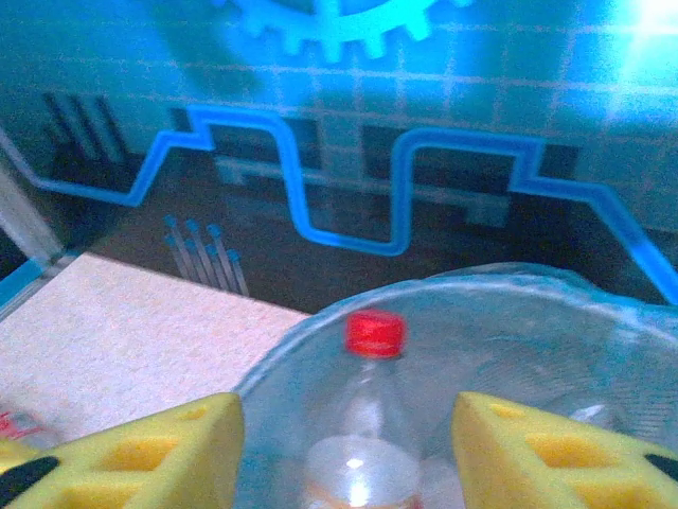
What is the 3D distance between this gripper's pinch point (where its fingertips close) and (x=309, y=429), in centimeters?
13.0

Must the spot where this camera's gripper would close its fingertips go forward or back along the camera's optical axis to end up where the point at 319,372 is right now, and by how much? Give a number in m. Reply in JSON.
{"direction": "forward", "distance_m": 0.118}

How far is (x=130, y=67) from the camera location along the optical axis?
16.40 inches

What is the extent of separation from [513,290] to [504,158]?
5.70 inches

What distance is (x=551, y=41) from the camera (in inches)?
10.52

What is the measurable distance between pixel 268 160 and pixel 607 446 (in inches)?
15.92

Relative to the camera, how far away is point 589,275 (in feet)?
1.216

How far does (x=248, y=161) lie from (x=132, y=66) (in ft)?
0.480

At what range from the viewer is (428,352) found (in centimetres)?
24.7

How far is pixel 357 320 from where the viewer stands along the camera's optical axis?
20.8 centimetres

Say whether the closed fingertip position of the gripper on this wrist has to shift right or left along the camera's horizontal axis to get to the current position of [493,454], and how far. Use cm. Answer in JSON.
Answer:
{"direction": "right", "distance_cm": 2.5}

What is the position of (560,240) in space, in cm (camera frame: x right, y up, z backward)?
(19.2, 1.6, -35.9)

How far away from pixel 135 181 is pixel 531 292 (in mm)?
502

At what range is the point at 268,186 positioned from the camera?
452 mm

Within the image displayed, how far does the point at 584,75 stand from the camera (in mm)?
272

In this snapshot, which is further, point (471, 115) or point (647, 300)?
point (647, 300)

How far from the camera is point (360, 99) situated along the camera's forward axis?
1.132 feet

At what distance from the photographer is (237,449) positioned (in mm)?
89

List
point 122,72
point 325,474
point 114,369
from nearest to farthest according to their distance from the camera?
1. point 325,474
2. point 122,72
3. point 114,369

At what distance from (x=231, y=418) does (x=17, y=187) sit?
79.2 cm

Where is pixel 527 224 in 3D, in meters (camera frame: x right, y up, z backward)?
(0.163, 0.030, -0.362)

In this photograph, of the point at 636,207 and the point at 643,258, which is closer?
the point at 636,207

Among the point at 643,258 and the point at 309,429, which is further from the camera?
the point at 643,258

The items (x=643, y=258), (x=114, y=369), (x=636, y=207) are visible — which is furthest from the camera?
(x=114, y=369)

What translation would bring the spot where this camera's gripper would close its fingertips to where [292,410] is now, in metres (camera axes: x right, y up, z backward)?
(-0.025, -0.041, -0.113)

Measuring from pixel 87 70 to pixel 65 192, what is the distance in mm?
258

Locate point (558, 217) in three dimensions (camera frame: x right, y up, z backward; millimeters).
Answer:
(183, 34, -346)
